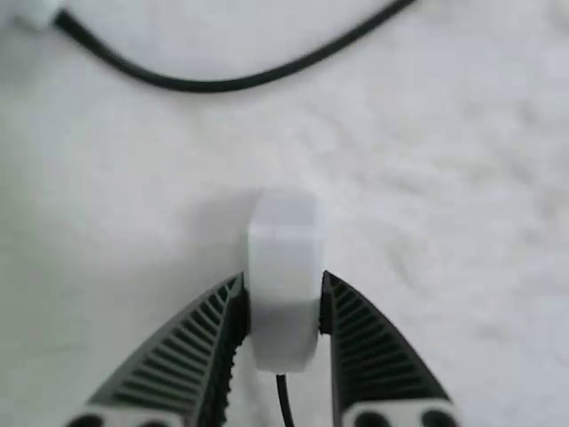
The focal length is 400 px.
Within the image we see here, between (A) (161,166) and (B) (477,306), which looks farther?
(B) (477,306)

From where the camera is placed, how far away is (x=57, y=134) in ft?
0.402

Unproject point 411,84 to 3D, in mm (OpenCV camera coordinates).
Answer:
(38, -39, 120)

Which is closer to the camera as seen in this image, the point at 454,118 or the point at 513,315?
the point at 454,118

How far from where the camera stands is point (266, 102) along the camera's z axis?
0.121m

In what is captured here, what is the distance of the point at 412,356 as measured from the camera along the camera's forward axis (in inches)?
3.62

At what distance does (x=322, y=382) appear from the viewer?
0.165m

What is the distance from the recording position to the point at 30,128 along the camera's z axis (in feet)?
0.399

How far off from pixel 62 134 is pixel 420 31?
11.0 cm

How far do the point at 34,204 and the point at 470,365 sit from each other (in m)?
0.173

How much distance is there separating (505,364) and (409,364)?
10.3 cm

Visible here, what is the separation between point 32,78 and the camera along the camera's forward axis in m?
0.116

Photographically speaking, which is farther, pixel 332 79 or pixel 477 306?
pixel 477 306

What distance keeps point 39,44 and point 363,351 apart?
0.120 metres

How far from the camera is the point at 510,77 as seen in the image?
0.120 metres

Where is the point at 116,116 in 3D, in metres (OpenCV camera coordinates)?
(-0.051, -0.030, 0.121)

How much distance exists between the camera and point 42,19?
111 millimetres

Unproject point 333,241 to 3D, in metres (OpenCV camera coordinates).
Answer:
(0.017, 0.009, 0.140)

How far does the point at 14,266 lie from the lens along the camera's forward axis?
0.139 m

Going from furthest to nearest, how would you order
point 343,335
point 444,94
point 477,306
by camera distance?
point 477,306, point 444,94, point 343,335

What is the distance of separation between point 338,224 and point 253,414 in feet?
0.307

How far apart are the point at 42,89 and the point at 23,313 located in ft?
0.268

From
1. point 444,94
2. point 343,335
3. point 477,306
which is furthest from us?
point 477,306
